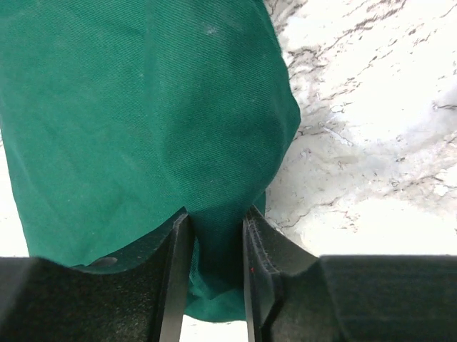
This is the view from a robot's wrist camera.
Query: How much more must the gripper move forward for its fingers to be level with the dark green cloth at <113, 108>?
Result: ~4.8 cm.
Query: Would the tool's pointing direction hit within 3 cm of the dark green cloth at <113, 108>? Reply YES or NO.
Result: NO.
